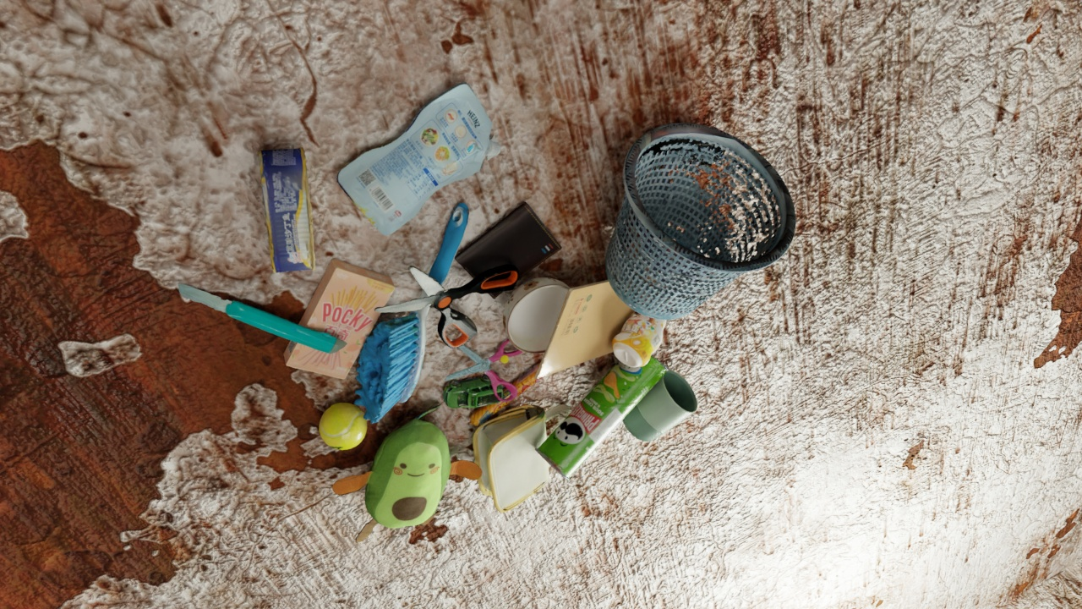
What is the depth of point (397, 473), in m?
1.123
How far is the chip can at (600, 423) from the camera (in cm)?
122.0
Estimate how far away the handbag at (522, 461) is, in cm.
125.6
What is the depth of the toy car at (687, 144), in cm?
105.2
